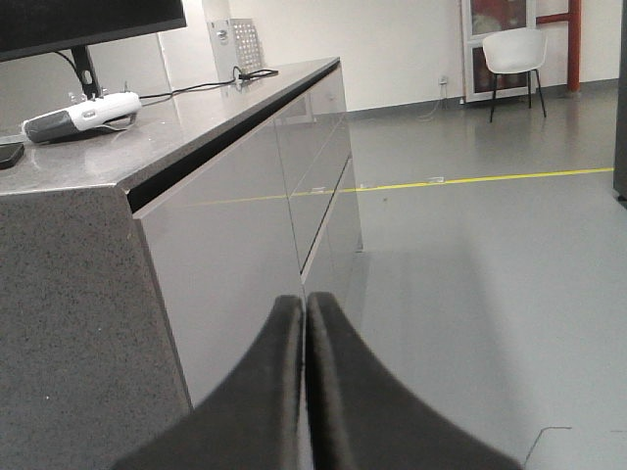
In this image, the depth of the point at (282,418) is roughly 3 inches.
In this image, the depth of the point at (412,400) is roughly 3 inches.
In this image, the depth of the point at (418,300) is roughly 73 inches.
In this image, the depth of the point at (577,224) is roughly 90 inches.
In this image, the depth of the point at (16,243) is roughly 22 inches.
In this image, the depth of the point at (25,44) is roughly 38 inches.
